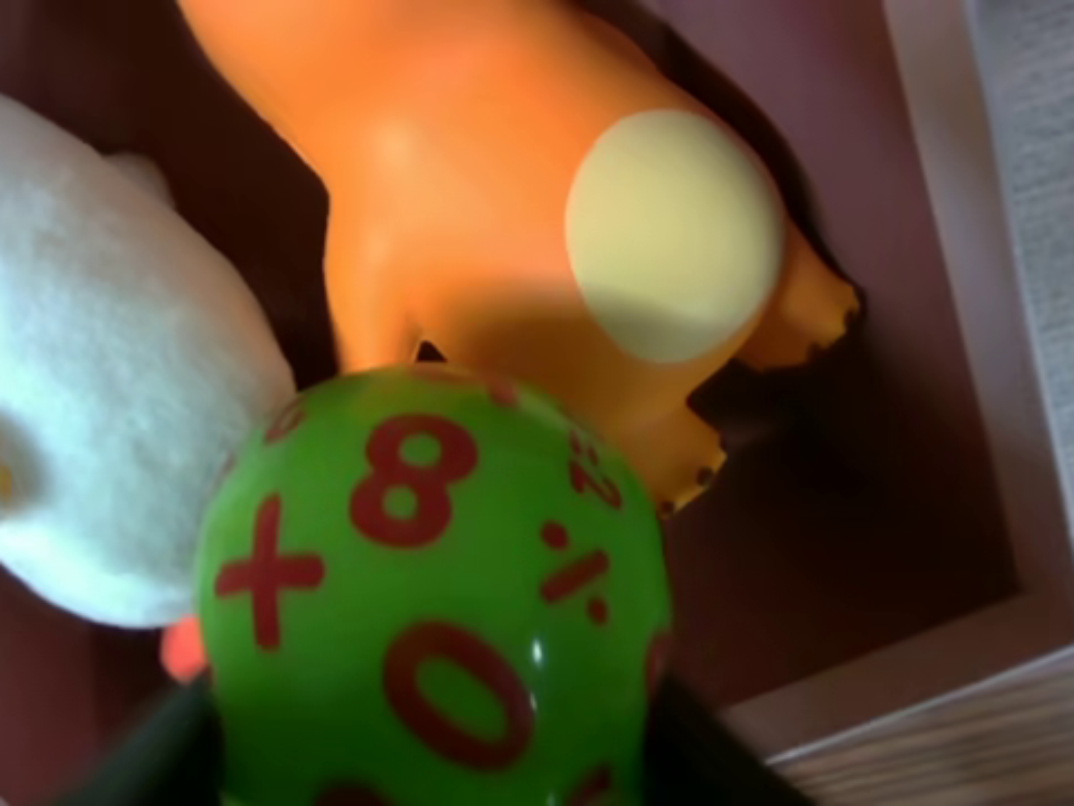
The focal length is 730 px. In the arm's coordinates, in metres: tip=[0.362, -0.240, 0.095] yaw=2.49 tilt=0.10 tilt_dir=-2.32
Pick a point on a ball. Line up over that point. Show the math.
Ball: pixel (432, 585)
Spot straight below the gripper: (436, 401)
Gap right in the picture ≈ 0.000 m
Gap up in the picture ≈ 0.025 m (as if seen from straight overhead; perspective puts the point's pixel below the landing spot)
Picture right, in the arm's axes = (cos(yaw), sin(yaw)) = (cos(2.49), sin(2.49)) = (-0.795, 0.606)
Picture up, in the arm's axes = (-sin(yaw), cos(yaw)) = (-0.606, -0.795)
Move = gap right · picture right + gap up · picture up = 0.000 · (-0.795, 0.606) + 0.025 · (-0.606, -0.795) = (-0.015, -0.020) m
New position = tip + move = (0.362, -0.240) + (-0.015, -0.020) = (0.347, -0.260) m
Distance to move = √((-0.015)² + (-0.020)²) = 0.025 m
Lined up before moving (within 0.02 m)? 0.025 ≥ 0.02, so no
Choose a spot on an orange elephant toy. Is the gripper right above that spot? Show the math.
Orange elephant toy: pixel (567, 242)
Spot straight below the gripper: (436, 401)
Gap right in the picture ≈ 0.020 m
Gap up in the picture ≈ 0.049 m
Picture right, in the arm's axes = (cos(yaw), sin(yaw)) = (cos(2.49), sin(2.49)) = (-0.795, 0.606)
Picture up, in the arm's axes = (-sin(yaw), cos(yaw)) = (-0.606, -0.795)
Move = gap right · picture right + gap up · picture up = 0.020 · (-0.795, 0.606) + 0.049 · (-0.606, -0.795) = (-0.046, -0.027) m
New position = tip + move = (0.362, -0.240) + (-0.046, -0.027) = (0.316, -0.267) m
Distance to move = √((-0.046)² + (-0.027)²) = 0.053 m
Lined up (within 0.02 m)? 0.053 ≥ 0.02, so no
